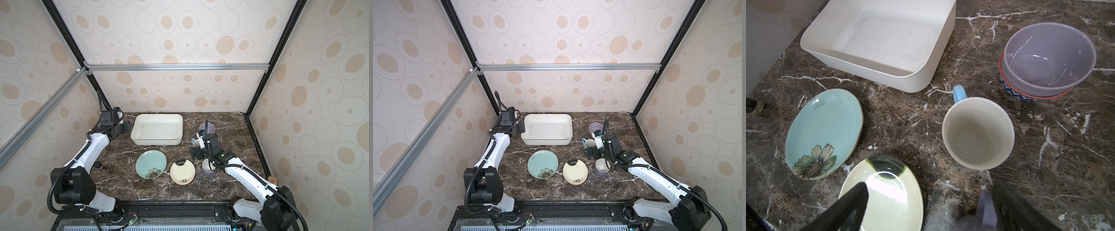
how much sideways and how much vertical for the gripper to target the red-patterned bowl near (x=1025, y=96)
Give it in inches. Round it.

6 in to the right / 1 in up

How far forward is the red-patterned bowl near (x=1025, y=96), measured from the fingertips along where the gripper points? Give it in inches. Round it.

5 in

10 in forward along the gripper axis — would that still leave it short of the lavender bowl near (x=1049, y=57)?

no

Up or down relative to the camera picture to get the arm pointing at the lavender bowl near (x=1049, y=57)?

up

